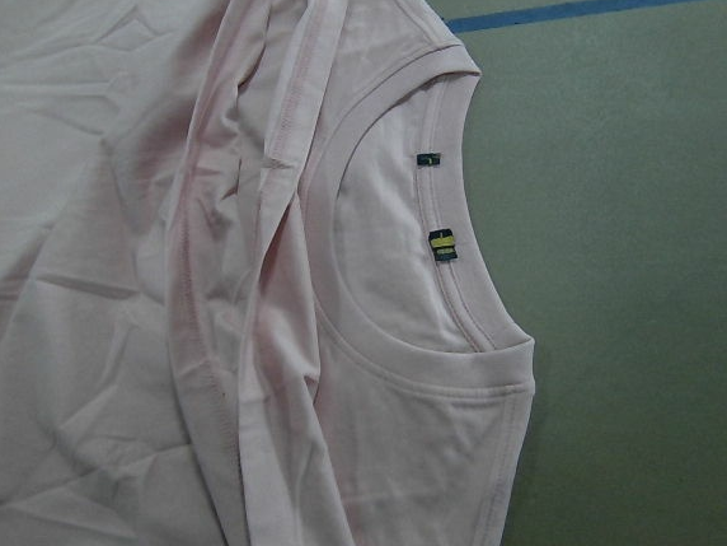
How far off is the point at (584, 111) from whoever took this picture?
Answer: 311mm
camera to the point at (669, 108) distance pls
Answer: 303mm
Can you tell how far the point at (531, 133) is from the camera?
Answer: 312mm
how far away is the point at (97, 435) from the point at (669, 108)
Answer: 335mm
